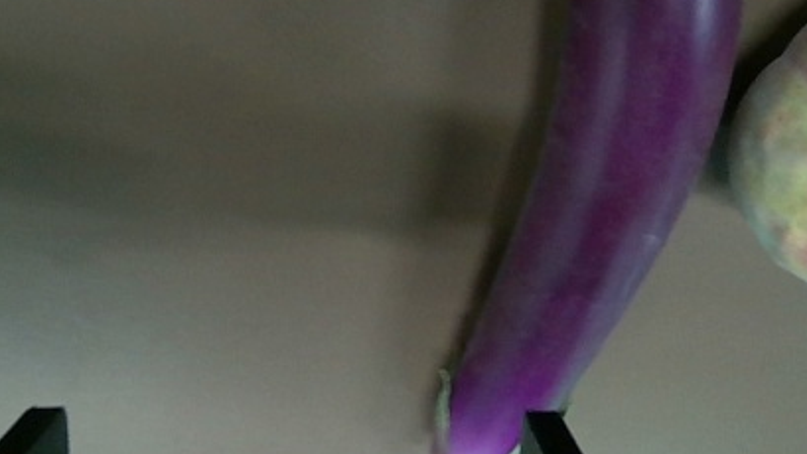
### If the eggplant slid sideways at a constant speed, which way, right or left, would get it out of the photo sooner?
right

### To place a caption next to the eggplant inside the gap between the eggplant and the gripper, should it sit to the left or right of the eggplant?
left

